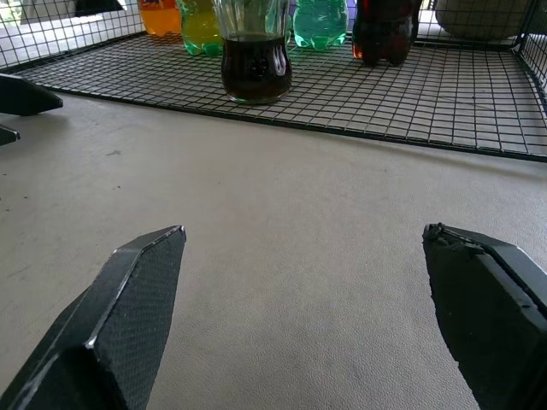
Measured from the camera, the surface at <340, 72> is 13.4 in away.
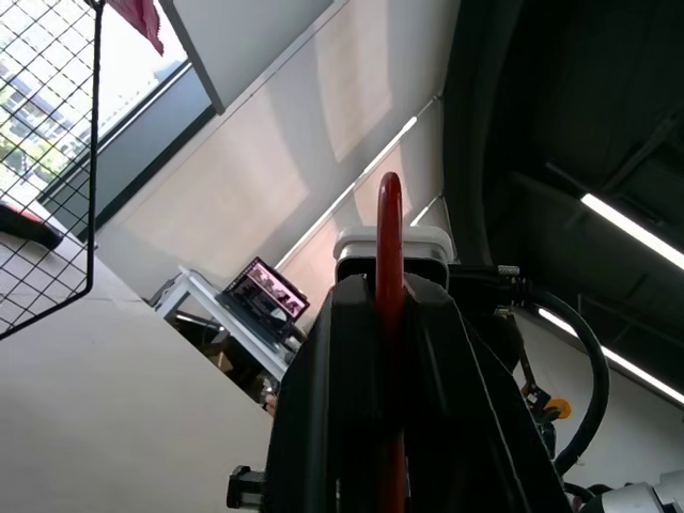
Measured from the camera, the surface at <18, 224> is 18.7 in away.
